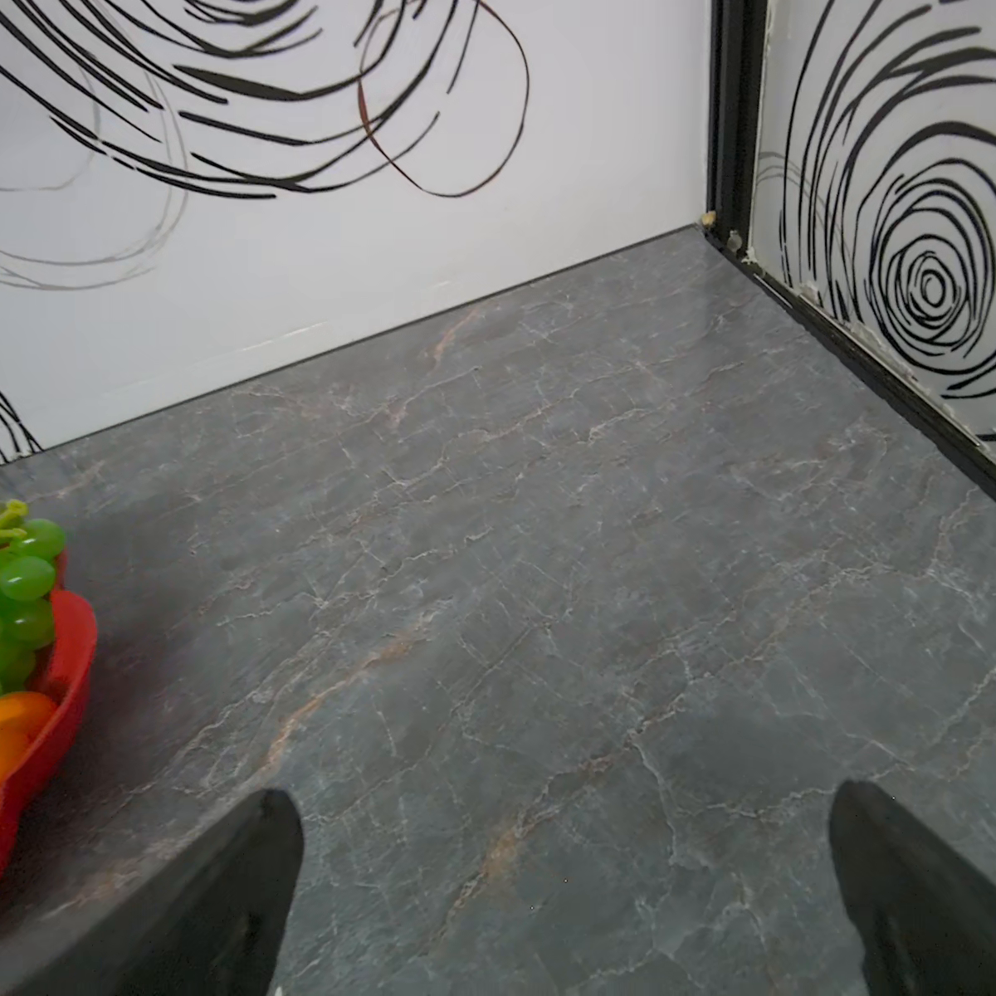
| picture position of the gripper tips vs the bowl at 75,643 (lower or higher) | lower |
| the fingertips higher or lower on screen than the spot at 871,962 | higher |
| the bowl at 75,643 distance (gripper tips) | 26.9 cm |
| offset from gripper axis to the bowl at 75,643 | left: 22.1 cm / down: 7.9 cm |
